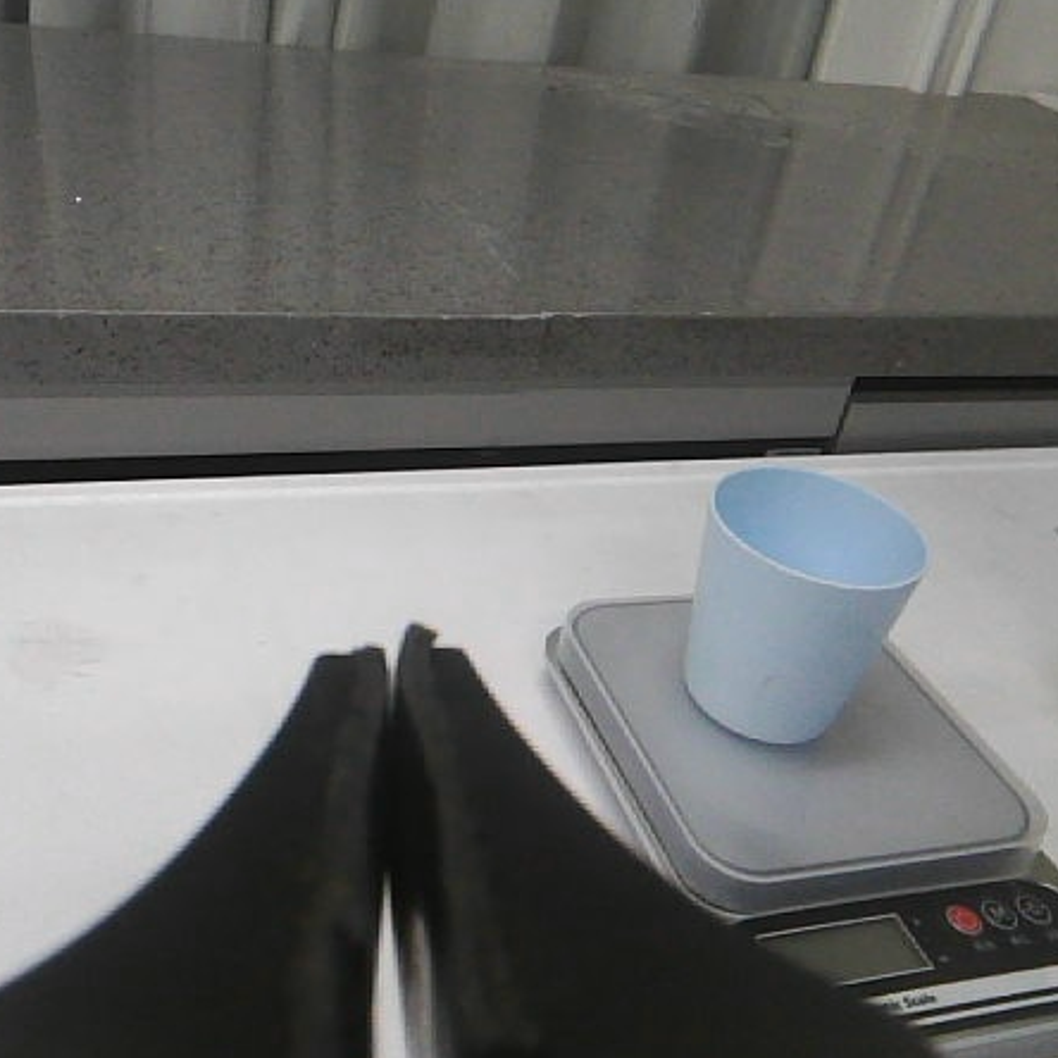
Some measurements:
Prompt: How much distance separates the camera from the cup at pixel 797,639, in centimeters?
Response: 40.0 cm

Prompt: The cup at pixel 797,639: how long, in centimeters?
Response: 10.1 cm

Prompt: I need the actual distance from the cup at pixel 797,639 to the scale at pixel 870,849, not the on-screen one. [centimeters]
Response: 7.5 cm

